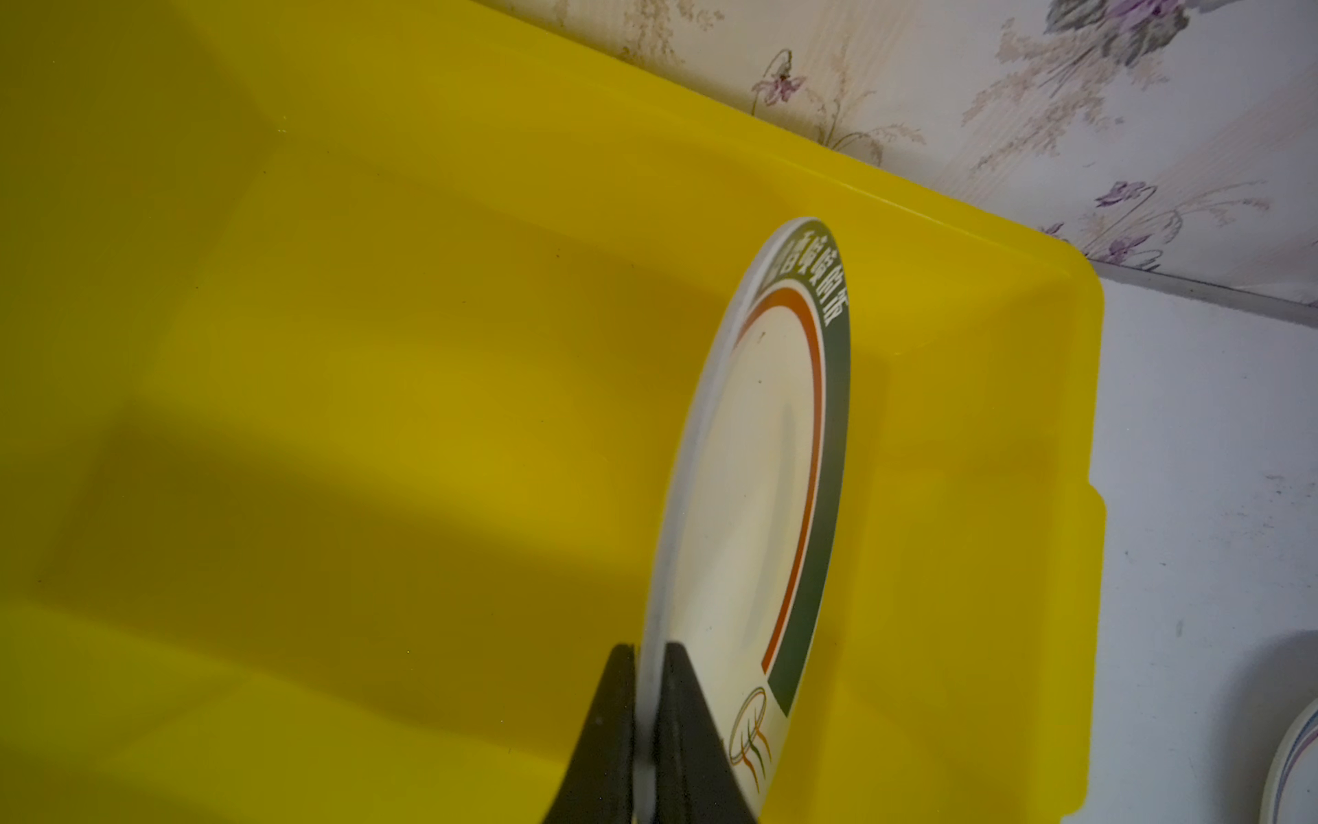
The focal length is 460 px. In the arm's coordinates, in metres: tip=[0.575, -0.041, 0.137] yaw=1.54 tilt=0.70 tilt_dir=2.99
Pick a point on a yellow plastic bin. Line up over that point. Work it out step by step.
Yellow plastic bin: pixel (428, 285)
Going straight down, the gripper lands at: (620, 592)
Gap right in the image ≈ -0.093 m
Gap up in the image ≈ 0.131 m
Image right, in the arm's axes = (cos(yaw), sin(yaw)) = (cos(1.54), sin(1.54)) = (0.031, 1.000)
Image up, in the arm's axes = (-sin(yaw), cos(yaw)) = (-1.000, 0.031)
Move = gap right × image right + gap up × image up = -0.093 × (0.031, 1.000) + 0.131 × (-1.000, 0.031) = (-0.134, -0.089) m
Target = tip + move = (0.575, -0.041) + (-0.134, -0.089) = (0.441, -0.130) m
Length of the move = √((-0.134)² + (-0.089)²) = 0.161 m
Lined up before the move (within 0.02 m)? 0.161 ≥ 0.02, so no
